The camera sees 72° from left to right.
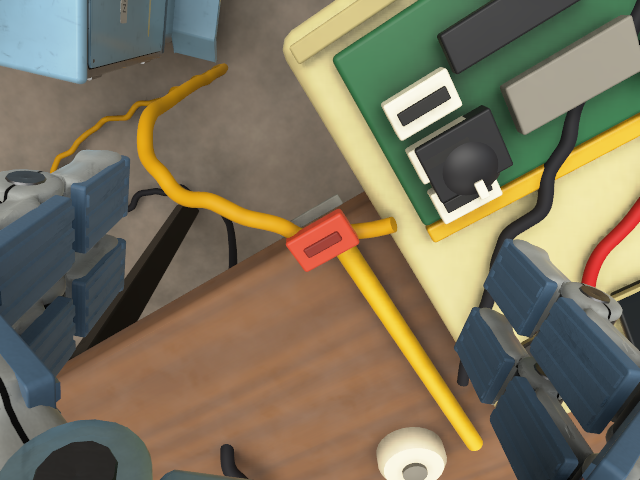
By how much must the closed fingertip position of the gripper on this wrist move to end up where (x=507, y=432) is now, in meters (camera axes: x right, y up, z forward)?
(0.056, -0.047, -0.023)

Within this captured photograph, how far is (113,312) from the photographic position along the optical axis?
760 mm

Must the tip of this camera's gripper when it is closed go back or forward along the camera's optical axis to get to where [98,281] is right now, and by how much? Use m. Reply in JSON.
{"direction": "back", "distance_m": 0.023}

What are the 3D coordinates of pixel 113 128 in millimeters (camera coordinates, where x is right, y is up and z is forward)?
(-542, 293, 1159)

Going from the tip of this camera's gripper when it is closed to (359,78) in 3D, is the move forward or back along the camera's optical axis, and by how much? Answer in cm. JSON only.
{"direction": "forward", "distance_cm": 17.5}

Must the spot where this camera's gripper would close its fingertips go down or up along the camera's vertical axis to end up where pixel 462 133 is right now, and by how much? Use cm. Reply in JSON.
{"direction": "up", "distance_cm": 8.5}

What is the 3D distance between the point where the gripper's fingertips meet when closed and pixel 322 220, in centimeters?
21.9

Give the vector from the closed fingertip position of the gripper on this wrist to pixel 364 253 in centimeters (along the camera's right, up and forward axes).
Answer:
(4.9, -0.6, 30.8)

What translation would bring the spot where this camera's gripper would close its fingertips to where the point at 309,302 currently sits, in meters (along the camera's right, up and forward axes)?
(-0.008, -0.061, 0.333)

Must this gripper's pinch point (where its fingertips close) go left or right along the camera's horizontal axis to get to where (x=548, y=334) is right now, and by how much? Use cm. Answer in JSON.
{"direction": "right", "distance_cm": 6.3}

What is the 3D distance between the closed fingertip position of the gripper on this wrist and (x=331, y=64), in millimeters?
226

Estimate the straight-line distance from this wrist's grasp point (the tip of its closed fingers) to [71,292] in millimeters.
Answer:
71

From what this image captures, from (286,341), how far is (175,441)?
220mm

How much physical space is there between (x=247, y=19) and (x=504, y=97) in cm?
89.7

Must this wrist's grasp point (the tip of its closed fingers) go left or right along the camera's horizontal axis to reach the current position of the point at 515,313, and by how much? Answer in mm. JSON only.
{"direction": "right", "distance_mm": 61}

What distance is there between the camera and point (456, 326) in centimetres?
44.1

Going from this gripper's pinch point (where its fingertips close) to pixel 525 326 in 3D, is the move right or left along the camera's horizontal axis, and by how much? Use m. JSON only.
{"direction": "right", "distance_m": 0.063}

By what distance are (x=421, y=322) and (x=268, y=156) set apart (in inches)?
32.09

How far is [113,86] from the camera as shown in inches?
43.79

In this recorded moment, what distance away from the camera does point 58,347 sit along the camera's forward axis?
0.11m
